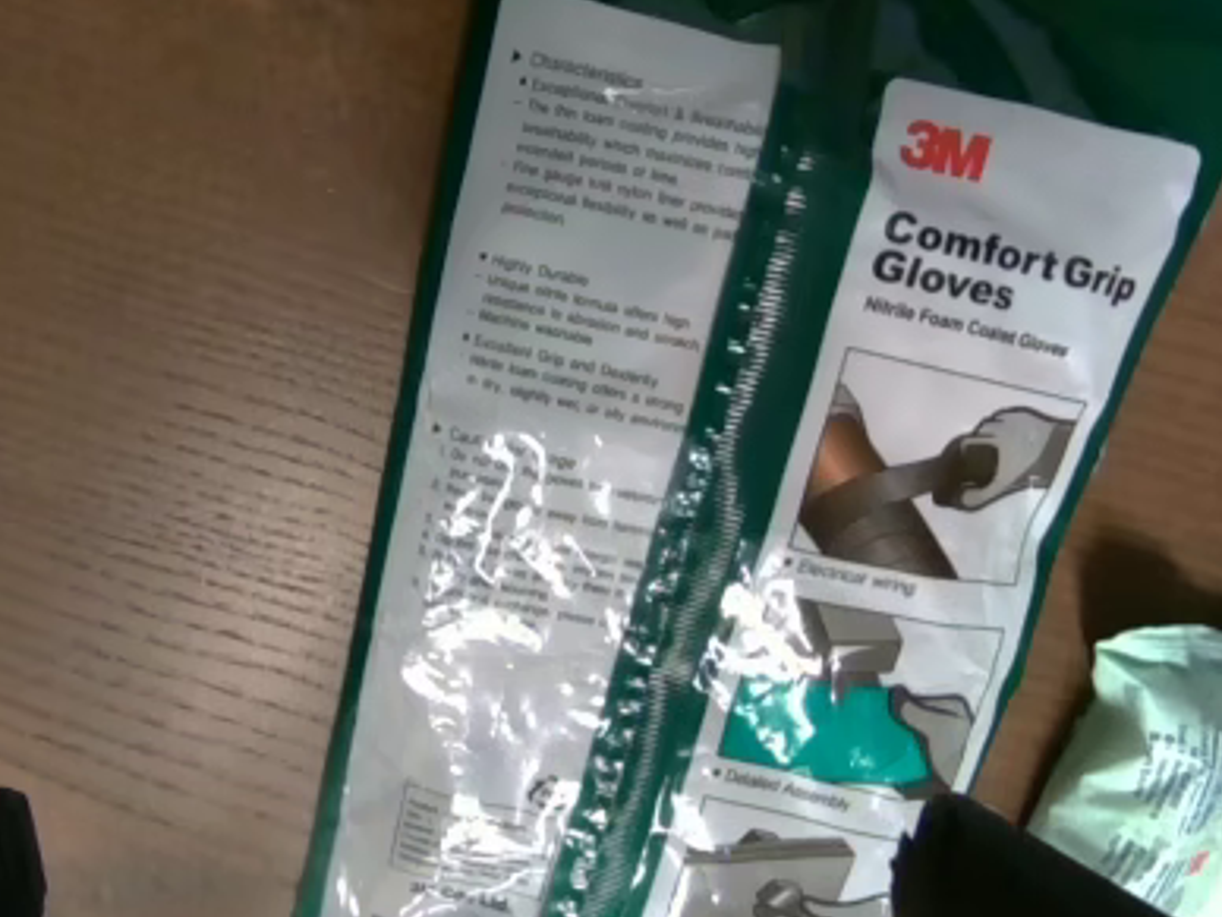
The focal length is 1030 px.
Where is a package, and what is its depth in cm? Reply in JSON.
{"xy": [842, 140], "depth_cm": 17.7}
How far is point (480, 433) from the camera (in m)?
0.196
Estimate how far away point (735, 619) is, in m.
0.198
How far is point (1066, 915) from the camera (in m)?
0.068
